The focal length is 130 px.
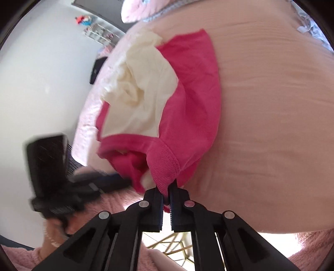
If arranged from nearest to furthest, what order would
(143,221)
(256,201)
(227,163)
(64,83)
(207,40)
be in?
(143,221)
(256,201)
(227,163)
(207,40)
(64,83)

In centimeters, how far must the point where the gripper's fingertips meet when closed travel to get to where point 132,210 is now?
6.0

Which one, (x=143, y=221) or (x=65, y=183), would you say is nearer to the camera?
(x=143, y=221)

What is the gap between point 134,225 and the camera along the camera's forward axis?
61 mm

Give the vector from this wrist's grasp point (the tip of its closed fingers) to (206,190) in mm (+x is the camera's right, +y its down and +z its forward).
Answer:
(49, 21, 18)

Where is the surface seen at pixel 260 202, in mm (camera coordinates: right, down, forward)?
(100, 62, 99)

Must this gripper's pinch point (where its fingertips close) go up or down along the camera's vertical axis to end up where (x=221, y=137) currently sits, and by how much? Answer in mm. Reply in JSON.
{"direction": "up", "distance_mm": 45}

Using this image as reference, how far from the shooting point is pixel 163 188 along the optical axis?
105 mm

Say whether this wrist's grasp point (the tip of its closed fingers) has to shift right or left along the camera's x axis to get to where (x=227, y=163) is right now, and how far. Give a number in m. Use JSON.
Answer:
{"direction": "right", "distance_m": 0.072}

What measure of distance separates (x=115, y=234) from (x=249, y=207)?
130 mm

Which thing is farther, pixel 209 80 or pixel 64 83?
pixel 64 83

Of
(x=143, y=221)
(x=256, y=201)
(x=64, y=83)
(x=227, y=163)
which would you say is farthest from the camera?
(x=64, y=83)

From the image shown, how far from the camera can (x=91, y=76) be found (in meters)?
1.543

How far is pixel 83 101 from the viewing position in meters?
1.623

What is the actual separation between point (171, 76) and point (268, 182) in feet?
0.670

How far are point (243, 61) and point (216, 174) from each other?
0.190 m

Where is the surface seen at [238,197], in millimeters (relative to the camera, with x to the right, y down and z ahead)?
(79, 59, 117)

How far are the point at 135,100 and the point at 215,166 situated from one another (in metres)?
0.197

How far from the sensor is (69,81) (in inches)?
53.96

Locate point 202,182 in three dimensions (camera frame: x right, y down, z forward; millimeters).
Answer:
(45, 48, 155)

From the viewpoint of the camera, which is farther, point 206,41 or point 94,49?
point 94,49

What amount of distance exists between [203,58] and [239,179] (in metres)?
0.208

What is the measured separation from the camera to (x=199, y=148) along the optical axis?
13.9 cm

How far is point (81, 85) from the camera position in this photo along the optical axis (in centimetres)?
154.7

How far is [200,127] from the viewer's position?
155mm

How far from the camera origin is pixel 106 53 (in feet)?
4.899

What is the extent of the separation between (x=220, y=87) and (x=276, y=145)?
12.0 cm
